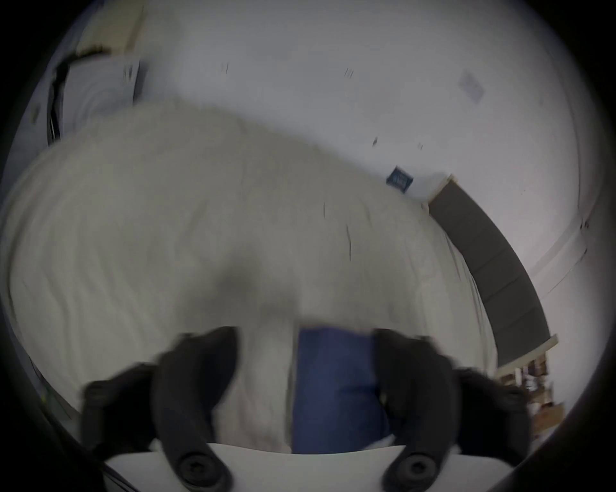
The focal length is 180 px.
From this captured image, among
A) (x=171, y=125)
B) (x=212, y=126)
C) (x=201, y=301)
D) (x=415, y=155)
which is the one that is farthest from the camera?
(x=415, y=155)

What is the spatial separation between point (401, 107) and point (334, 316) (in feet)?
3.684

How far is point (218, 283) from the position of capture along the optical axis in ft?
0.709

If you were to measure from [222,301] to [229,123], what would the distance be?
0.699 metres

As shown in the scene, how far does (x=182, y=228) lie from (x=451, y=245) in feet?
3.596

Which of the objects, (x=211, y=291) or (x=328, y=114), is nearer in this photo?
(x=211, y=291)

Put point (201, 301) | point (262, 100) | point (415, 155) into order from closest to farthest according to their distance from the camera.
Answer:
point (201, 301), point (262, 100), point (415, 155)

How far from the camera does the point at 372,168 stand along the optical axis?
3.410ft

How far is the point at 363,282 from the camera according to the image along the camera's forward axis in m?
0.346

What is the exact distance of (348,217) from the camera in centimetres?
46.4

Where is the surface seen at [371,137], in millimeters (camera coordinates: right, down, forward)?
(365, -636, 902)

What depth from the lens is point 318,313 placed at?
0.259 meters

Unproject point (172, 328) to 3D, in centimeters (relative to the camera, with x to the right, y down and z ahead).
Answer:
(-15.2, 9.1, 15.5)

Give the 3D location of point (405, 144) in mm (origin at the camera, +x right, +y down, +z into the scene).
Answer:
(596, -630, 902)

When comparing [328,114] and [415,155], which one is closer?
[328,114]

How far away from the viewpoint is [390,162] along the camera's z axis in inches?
39.54

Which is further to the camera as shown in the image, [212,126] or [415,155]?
[415,155]

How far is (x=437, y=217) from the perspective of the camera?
3.212 feet

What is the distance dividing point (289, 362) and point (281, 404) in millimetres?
55

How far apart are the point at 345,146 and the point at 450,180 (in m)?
0.768

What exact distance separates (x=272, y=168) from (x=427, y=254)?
0.602 m

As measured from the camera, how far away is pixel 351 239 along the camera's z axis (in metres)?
0.411

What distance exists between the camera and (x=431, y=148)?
891 mm
